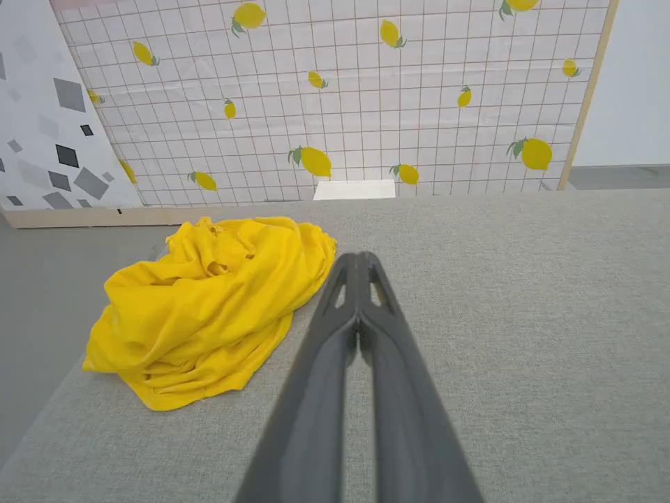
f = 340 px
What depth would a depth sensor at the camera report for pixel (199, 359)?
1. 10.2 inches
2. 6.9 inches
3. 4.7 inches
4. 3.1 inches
1
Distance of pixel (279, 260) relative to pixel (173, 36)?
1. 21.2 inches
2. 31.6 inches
2
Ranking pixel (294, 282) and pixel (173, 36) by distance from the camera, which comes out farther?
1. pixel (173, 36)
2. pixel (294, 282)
1
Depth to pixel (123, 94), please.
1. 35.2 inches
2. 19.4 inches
1
